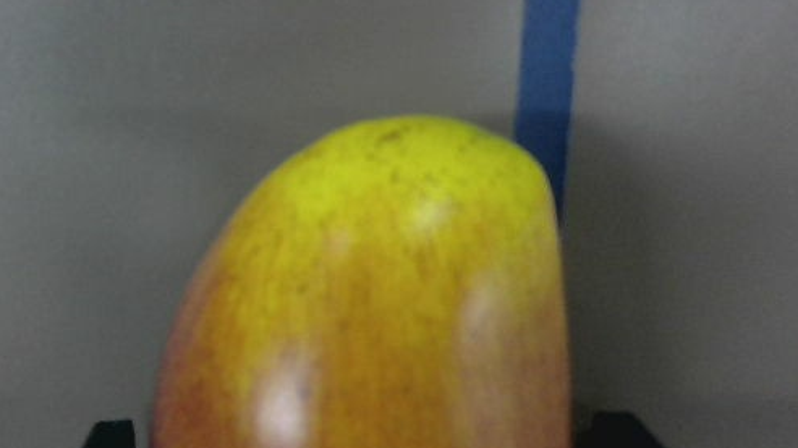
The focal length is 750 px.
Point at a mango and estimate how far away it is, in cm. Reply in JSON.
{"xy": [369, 340], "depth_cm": 10.7}
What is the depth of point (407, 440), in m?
0.105
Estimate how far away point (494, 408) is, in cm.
10.9
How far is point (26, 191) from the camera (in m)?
0.148
